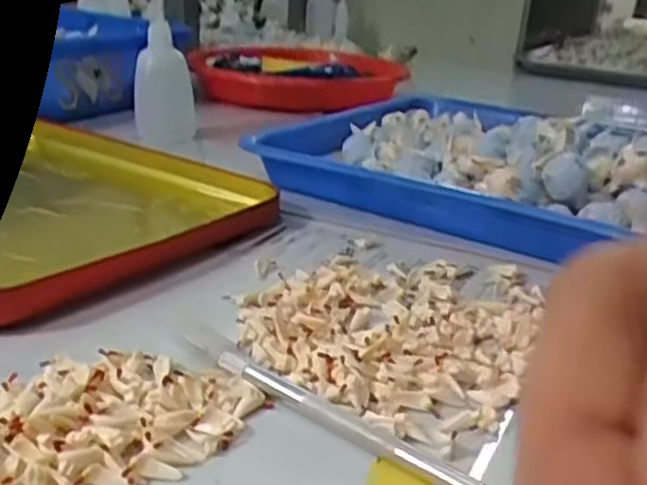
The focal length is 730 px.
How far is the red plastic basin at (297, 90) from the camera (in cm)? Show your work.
Edges: (188, 64), (410, 76)
Actual size ≈ 22.3 cm
Size in pixels = sqrt((410 - 188)^2 + (76 - 64)^2) = 222 px
Distance = focal length * actual size / size in pixels = 730 * 22.3 / 222 = 73.3 cm
